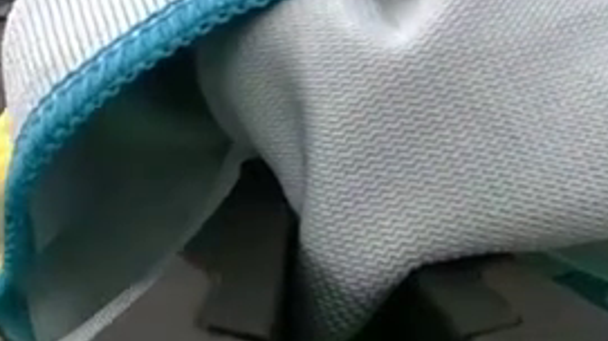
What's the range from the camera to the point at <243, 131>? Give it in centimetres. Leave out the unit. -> 9.4
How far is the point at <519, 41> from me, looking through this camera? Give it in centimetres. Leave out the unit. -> 8.4
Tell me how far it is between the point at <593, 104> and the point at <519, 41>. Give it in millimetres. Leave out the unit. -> 10
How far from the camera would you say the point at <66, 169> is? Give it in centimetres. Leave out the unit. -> 10.3
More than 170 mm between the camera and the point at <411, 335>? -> nope
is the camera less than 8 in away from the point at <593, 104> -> yep
